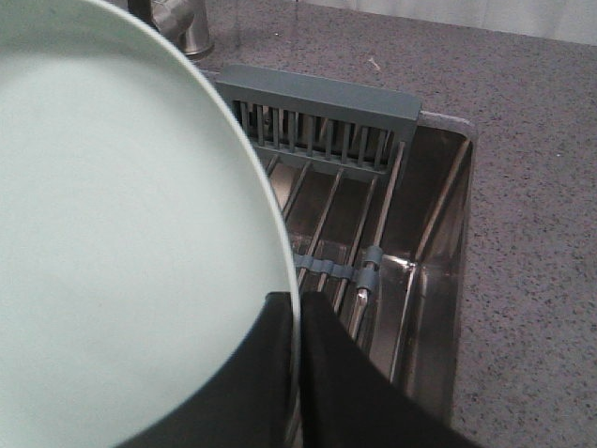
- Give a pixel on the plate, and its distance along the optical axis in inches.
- x=121, y=234, 5.8 inches
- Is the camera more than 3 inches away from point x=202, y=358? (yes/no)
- yes
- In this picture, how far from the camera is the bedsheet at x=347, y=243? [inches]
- I don't see any bedsheet in this image.
